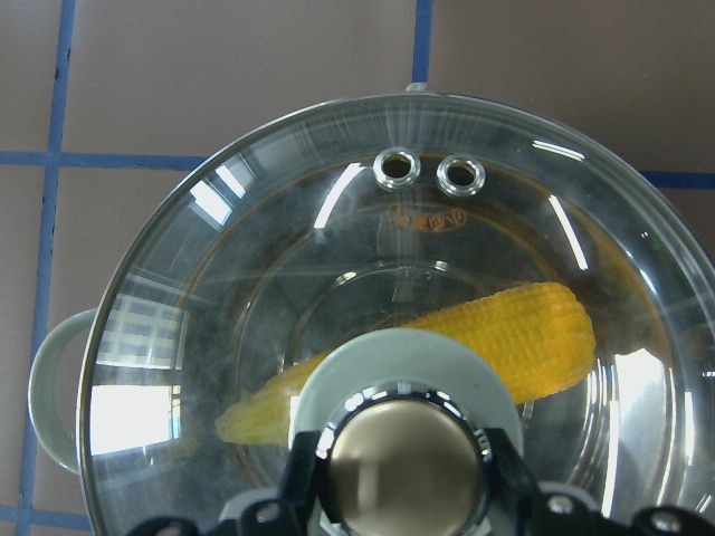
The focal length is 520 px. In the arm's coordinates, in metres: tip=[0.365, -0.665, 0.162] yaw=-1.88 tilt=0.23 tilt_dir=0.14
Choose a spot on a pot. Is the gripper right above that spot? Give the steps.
Pot: pixel (363, 214)
Where the gripper would land: (399, 458)
Error right in the picture ≈ -0.015 m
Error up in the picture ≈ 0.090 m
Picture right, in the arm's axes = (cos(yaw), sin(yaw)) = (cos(-1.88), sin(-1.88)) = (-0.304, -0.953)
Picture up, in the arm's axes = (-sin(yaw), cos(yaw)) = (0.953, -0.304)
Move = error right × picture right + error up × picture up = -0.015 × (-0.304, -0.953) + 0.090 × (0.953, -0.304) = (0.090, -0.013) m
Target = tip + move = (0.365, -0.665) + (0.090, -0.013) = (0.455, -0.678) m
Length of the move = √(0.090² + (-0.013)²) = 0.091 m
Lined up (within 0.02 m)? 0.091 ≥ 0.02, so no
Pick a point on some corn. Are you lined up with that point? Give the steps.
Corn: pixel (530, 329)
Where the gripper would land: (399, 458)
Error right in the picture ≈ 0.055 m
Error up in the picture ≈ 0.039 m
Picture right, in the arm's axes = (cos(yaw), sin(yaw)) = (cos(-1.88), sin(-1.88)) = (-0.304, -0.953)
Picture up, in the arm's axes = (-sin(yaw), cos(yaw)) = (0.953, -0.304)
Move = error right × picture right + error up × picture up = 0.055 × (-0.304, -0.953) + 0.039 × (0.953, -0.304) = (0.020, -0.064) m
Target = tip + move = (0.365, -0.665) + (0.020, -0.064) = (0.385, -0.729) m
Length of the move = √(0.020² + (-0.064)²) = 0.067 m
Lined up (within 0.02 m)? 0.067 ≥ 0.02, so no
